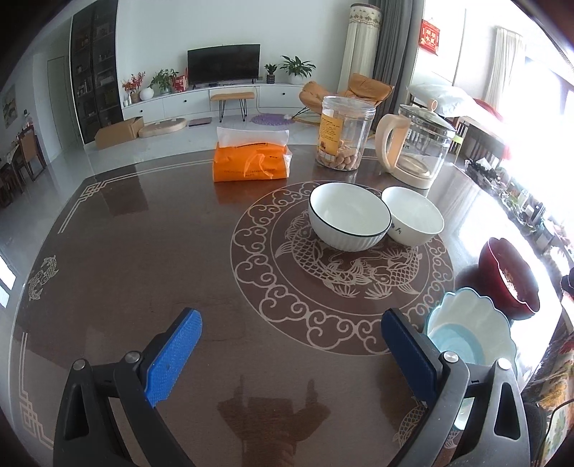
Q: Please tell me the depth of the TV near [223, 66] as seen from the camera. (in cm)
A: 188.1cm
Q: What's the range from the camera to the snack jar near [343, 134] (cm)?
A: 40.3cm
Q: please estimate depth for the orange tissue pack near [251, 162]
(in cm)
A: 38.5cm
Q: Estimate depth: the surface at [204, 312]. (in cm)
A: 23.0cm
